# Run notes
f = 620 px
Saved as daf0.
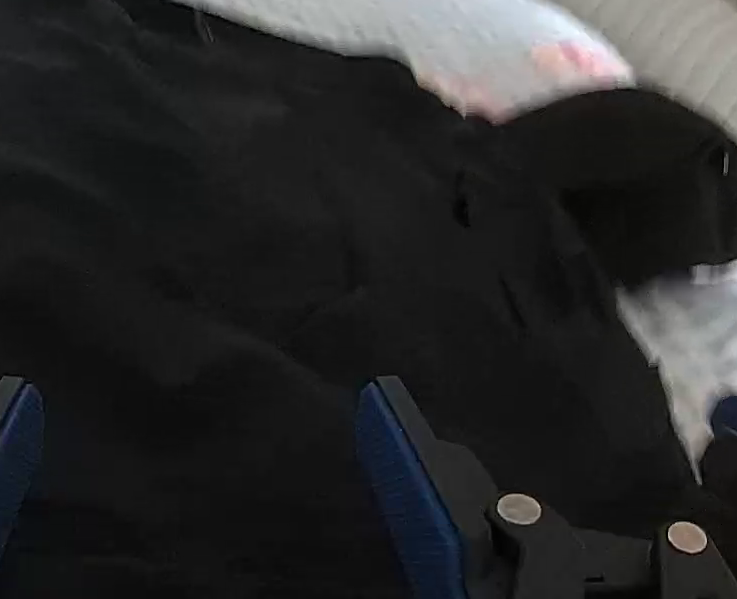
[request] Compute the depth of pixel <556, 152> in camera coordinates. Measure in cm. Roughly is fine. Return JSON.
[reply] {"answer_cm": 50}
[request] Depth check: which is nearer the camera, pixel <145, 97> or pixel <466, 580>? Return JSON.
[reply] {"answer": "pixel <466, 580>"}
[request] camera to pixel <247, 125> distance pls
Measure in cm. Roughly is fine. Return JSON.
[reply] {"answer_cm": 35}
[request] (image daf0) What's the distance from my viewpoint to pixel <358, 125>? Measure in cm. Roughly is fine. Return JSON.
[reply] {"answer_cm": 42}
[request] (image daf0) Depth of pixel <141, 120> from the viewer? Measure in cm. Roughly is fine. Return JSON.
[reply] {"answer_cm": 31}
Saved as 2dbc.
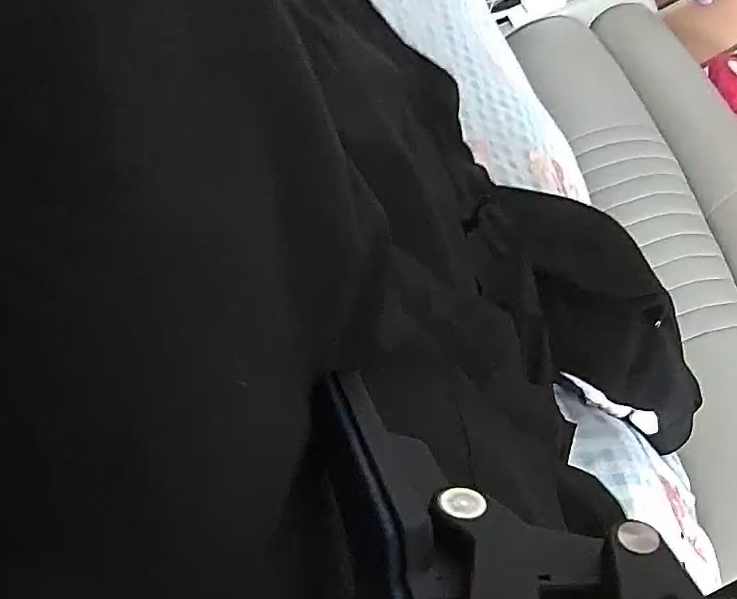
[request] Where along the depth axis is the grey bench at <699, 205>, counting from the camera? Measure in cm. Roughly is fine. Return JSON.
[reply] {"answer_cm": 123}
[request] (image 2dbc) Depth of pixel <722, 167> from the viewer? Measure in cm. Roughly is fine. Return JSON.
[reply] {"answer_cm": 123}
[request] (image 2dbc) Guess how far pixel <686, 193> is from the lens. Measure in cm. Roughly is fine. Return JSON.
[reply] {"answer_cm": 121}
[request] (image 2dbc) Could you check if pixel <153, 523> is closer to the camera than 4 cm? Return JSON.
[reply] {"answer": false}
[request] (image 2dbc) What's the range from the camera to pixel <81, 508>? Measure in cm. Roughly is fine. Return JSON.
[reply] {"answer_cm": 8}
